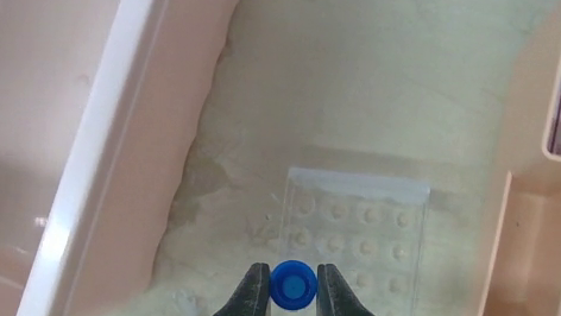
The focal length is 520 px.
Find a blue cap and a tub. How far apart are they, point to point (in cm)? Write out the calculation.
Blue cap: pixel (291, 278), depth ≈ 13.4 cm
Tub: pixel (5, 49), depth ≈ 33.4 cm
Difference across the image ≈ 22.9 cm
Depth difference = 33.4 - 13.4 = 20.0 cm
Total distance = √(difference across the image² + depth difference²) = √(22.9² + 20.0²) = 30.4 cm
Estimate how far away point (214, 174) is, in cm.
31.7
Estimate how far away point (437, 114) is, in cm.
30.6
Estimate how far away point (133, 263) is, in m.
0.269
